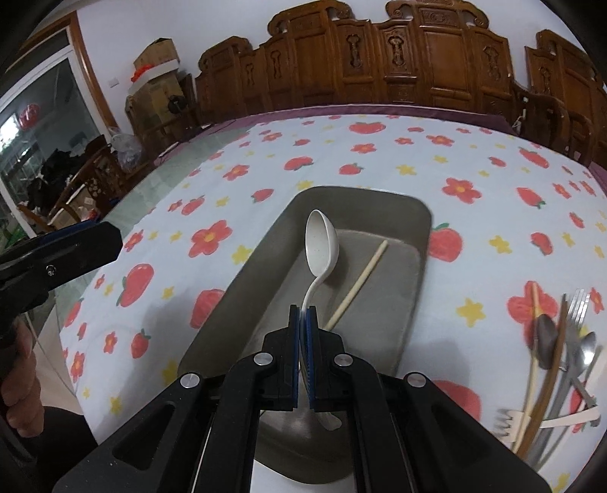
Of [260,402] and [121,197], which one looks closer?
[260,402]

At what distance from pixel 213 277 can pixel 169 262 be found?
0.316ft

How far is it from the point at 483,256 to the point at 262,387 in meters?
0.223

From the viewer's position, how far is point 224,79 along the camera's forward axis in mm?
1249

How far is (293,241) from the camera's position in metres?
0.220

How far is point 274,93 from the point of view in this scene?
117.5 centimetres

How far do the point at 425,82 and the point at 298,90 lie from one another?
2.303 ft

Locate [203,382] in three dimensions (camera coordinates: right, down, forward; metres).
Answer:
(-0.033, 0.042, 0.064)

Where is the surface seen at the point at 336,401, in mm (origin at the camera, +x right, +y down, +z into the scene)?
(11, 48, 66)

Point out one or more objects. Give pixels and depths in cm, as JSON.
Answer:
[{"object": "grey tray", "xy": [414, 288], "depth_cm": 17.8}]

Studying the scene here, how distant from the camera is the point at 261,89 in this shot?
1.194 meters

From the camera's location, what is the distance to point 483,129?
13.99 inches

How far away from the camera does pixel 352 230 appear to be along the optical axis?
9.17 inches

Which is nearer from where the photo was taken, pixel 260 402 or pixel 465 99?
pixel 260 402

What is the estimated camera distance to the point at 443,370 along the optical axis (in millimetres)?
130

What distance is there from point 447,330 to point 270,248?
6.21 inches

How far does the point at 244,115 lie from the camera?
1.363 m

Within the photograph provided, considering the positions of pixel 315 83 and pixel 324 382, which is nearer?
pixel 324 382
